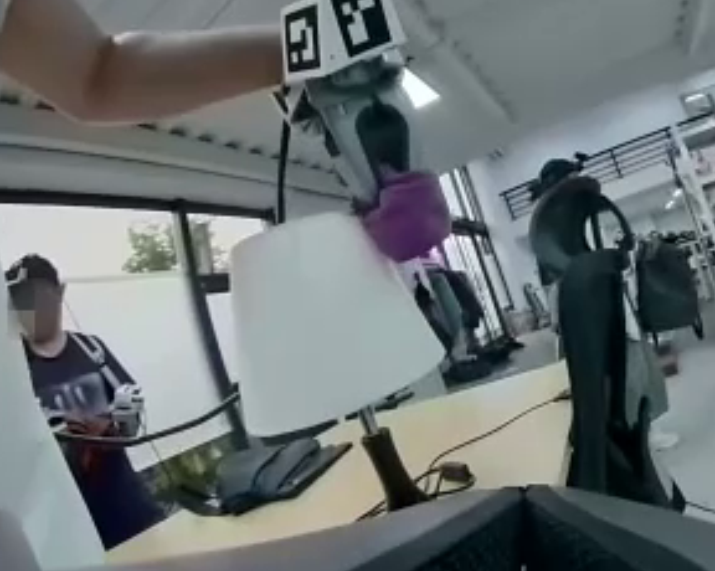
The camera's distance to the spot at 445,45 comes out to 7.3 feet.
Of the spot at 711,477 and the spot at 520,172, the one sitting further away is the spot at 520,172.
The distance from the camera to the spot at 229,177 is 10.9 feet.
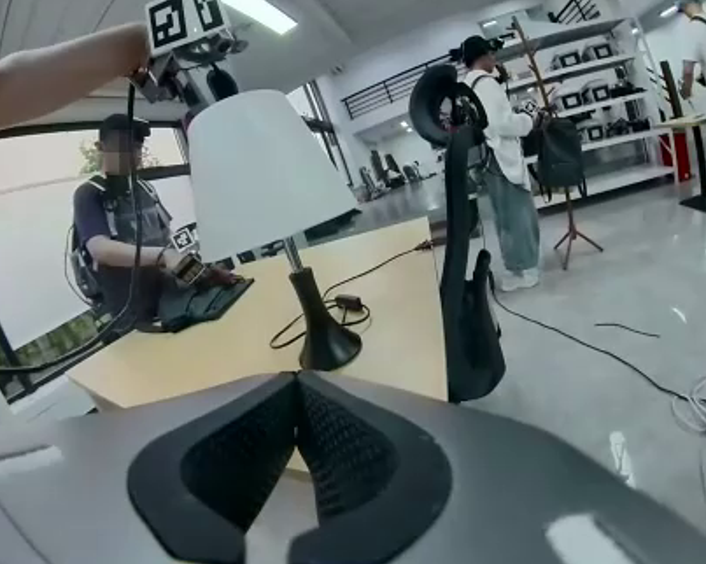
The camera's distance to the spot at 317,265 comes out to 2.9 feet.
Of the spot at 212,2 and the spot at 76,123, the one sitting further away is the spot at 76,123.
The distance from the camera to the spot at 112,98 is 4.9 feet.
